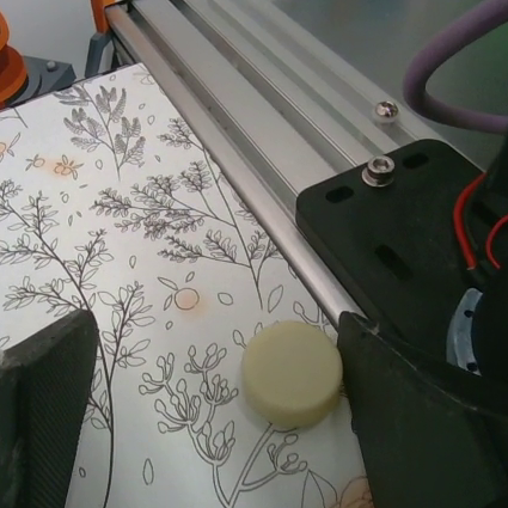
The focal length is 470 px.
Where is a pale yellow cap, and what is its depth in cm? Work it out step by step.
Pixel: (292, 373)
Endpoints: (292, 320), (292, 429)
Size in the image = 429 - 320 = 109 px
Real size ≈ 3.2 cm
Distance = focal length × real size / size in the image = 470 × 3.2 / 109 = 13.8 cm
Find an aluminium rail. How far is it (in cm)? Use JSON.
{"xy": [227, 81], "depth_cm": 24.3}
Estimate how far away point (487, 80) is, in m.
0.23
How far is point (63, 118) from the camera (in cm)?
24.0
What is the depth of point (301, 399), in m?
0.13
